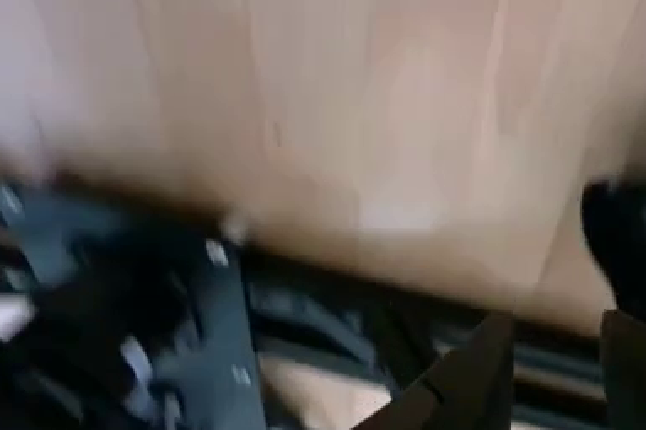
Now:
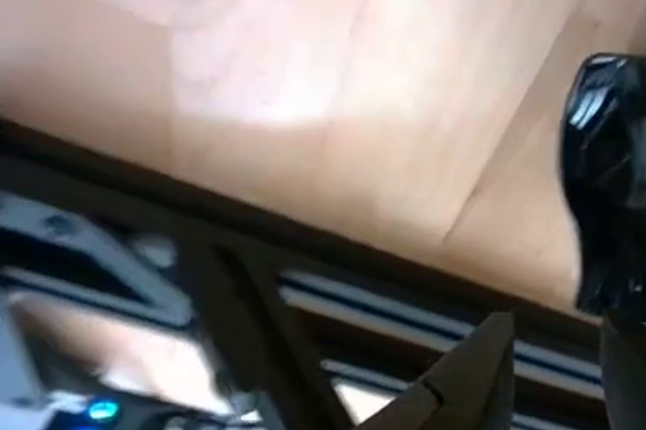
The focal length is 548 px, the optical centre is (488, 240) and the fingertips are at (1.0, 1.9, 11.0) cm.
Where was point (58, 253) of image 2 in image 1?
[299, 326]
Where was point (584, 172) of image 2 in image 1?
[605, 246]
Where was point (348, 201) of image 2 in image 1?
[467, 276]
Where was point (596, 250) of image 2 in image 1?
[625, 292]
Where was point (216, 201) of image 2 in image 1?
[386, 284]
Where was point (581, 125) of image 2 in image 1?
[594, 217]
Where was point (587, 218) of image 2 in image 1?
[614, 272]
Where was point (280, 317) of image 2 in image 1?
[431, 358]
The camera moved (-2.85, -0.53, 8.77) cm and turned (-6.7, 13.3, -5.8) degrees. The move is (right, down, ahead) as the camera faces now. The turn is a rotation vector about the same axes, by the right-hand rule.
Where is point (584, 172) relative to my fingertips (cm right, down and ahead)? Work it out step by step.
In image 1: (605, 246)
Lens distortion: small
Corrected for the turn = (605, 246) rotated by (6.7, -13.3, 5.8) degrees = (478, 187)
Shift in x = 478 - 584 = -106 px
Pixels from centre = 478 - 488 = -10 px
Depth = (focal length × move right - pixels from centre × move ahead) / shift = (548 × (-2.85) - (-10) × 8.77) / (-106) = (-1561.8 - (-87.7)) / (-106) = -1474.1 / (-106) = 13.9 cm
Right of the camera = (x - centre x) × depth / focal length = (584 - 488) × 13.9 / 548 = 2.4 cm
Down from the camera = (y - centre y) × depth / focal length = (172 - 240) × 13.9 / 548 = -1.7 cm
From the fingertips = (right, down, depth) - fingertips = (2.4, -1.7, 13.9) - (1.0, 1.9, 11.0) = (1.4, -3.6, 2.9) cm
Between the fingers? no
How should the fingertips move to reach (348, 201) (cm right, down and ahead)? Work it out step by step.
In image 1: (467, 276)
Lens distortion: small
Corrected for the turn = (467, 276) rotated by (6.7, -13.3, 5.8) degrees = (336, 203)
Shift in x = 336 - 348 = -12 px
Pixels from centre = 336 - 488 = -152 px
Depth = (focal length × move right - pixels from centre × move ahead) / shift = (548 × (-2.85) - (-152) × 8.77) / (-12) = (-1561.8 - (-1333.04)) / (-12) = -228.76 / (-12) = 19.1 cm
Right of the camera = (x - centre x) × depth / focal length = (348 - 488) × 19.1 / 548 = -4.9 cm
Down from the camera = (y - centre y) × depth / focal length = (201 - 240) × 19.1 / 548 = -1.4 cm
From the fingertips = (right, down, depth) - fingertips = (-4.9, -1.4, 19.1) - (1.0, 1.9, 11.0) = (-5.9, -3.3, 8.1) cm
Between the fingers? no
